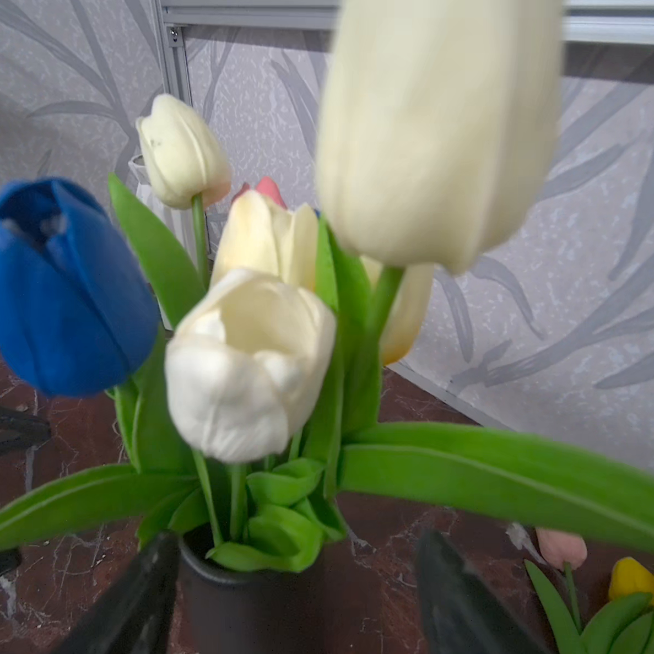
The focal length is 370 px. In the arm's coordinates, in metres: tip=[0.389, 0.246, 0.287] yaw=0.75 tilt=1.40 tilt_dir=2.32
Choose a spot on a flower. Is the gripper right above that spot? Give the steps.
Flower: at (249, 350)
Going straight down, the gripper lands at: (288, 545)
Gap right in the image ≈ -0.007 m
Gap up in the image ≈ 0.007 m
Image right, in the arm's axes = (cos(yaw), sin(yaw)) = (cos(0.75), sin(0.75)) = (0.732, 0.682)
Image up, in the arm's axes = (-sin(yaw), cos(yaw)) = (-0.682, 0.732)
Move = gap right × image right + gap up × image up = -0.007 × (0.732, 0.682) + 0.007 × (-0.682, 0.732) = (-0.010, 0.000) m
Goal = tip + move = (0.389, 0.246) + (-0.010, 0.000) = (0.379, 0.246) m
Distance to move = √((-0.010)² + 0.000²) = 0.010 m
Lined up (within 0.02 m)? 0.010 < 0.02, so yes
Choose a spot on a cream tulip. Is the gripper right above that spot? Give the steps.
Cream tulip: at (187, 161)
Going straight down, the gripper lands at: (288, 545)
Gap right in the image ≈ -0.042 m
Gap up in the image ≈ 0.117 m
Image right, in the arm's axes = (cos(yaw), sin(yaw)) = (cos(0.75), sin(0.75)) = (0.732, 0.682)
Image up, in the arm's axes = (-sin(yaw), cos(yaw)) = (-0.682, 0.732)
Move = gap right × image right + gap up × image up = -0.042 × (0.732, 0.682) + 0.117 × (-0.682, 0.732) = (-0.111, 0.057) m
Goal = tip + move = (0.389, 0.246) + (-0.111, 0.057) = (0.278, 0.303) m
Distance to move = √((-0.111)² + 0.057²) = 0.125 m
Lined up (within 0.02 m)? 0.125 ≥ 0.02, so no
